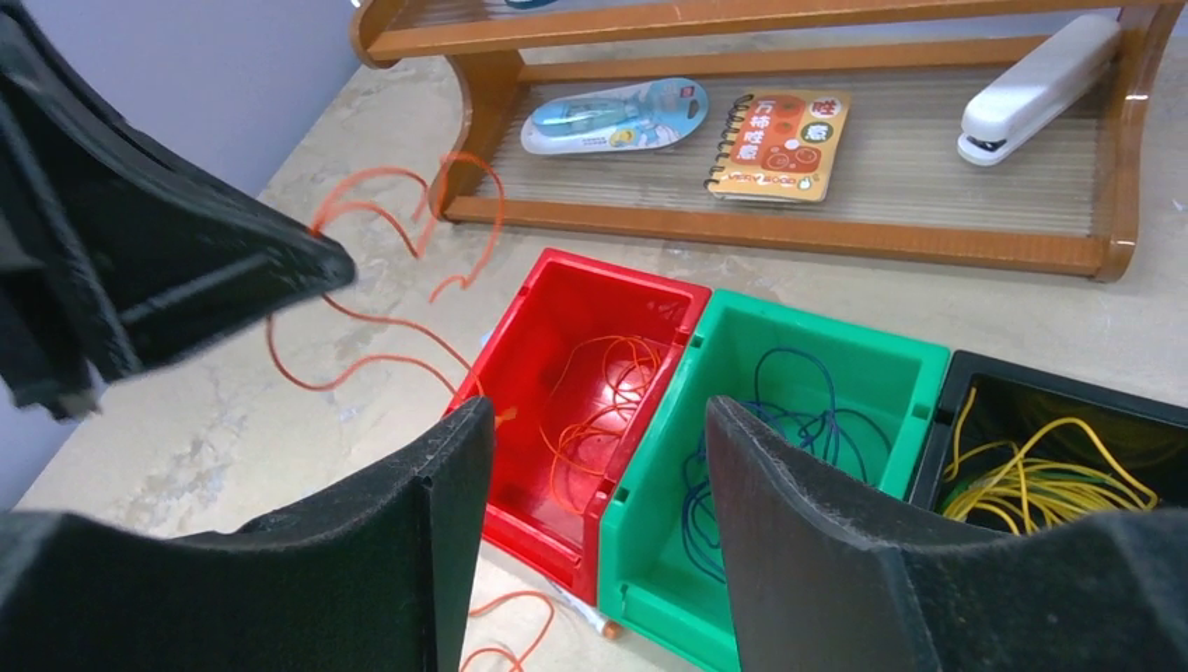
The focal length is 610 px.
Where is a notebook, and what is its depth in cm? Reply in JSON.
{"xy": [781, 136], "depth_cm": 43.9}
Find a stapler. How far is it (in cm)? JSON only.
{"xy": [1054, 76], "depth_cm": 35.5}
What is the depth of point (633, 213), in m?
0.460
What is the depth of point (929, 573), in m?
0.047
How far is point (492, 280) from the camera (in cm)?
50.9
